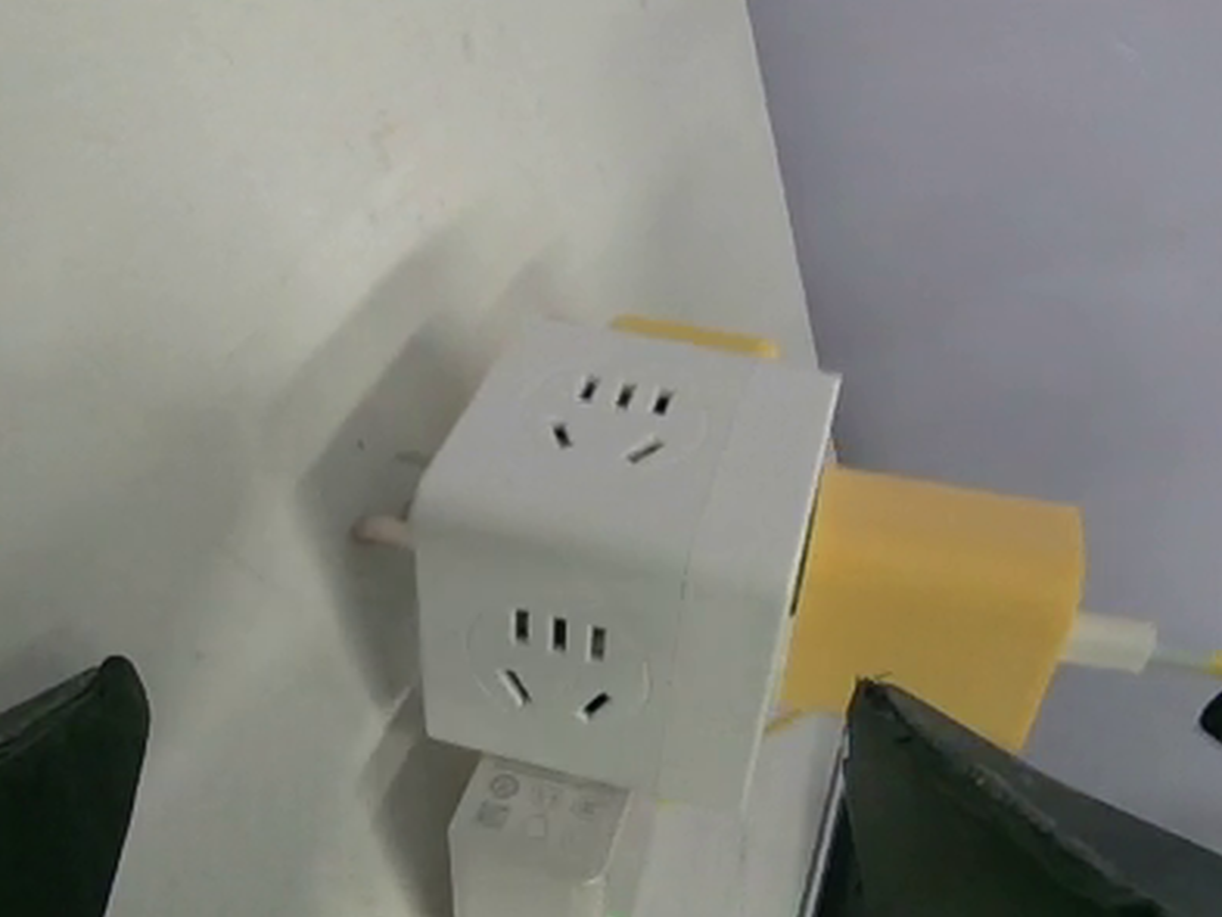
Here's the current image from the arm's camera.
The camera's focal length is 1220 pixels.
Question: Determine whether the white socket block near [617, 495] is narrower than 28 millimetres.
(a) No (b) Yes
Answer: a

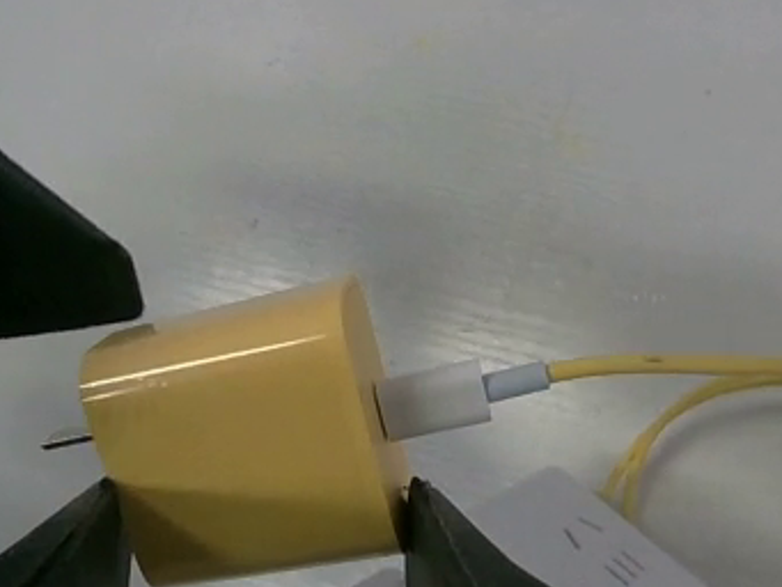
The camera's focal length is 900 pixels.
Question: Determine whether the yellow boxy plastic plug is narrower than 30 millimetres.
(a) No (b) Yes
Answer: a

